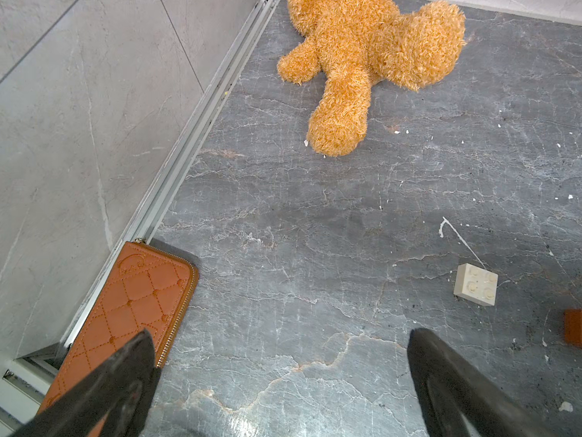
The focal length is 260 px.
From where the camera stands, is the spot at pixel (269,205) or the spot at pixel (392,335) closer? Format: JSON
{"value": "spot at pixel (392,335)"}

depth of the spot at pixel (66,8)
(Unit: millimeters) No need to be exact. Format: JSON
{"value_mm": 233}

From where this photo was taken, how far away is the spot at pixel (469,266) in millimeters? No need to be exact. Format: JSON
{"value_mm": 291}

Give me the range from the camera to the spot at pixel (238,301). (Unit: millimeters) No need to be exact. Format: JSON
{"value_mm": 314}

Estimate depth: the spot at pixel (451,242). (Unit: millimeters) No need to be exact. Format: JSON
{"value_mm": 318}

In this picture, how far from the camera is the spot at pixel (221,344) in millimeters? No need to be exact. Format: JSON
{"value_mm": 301}

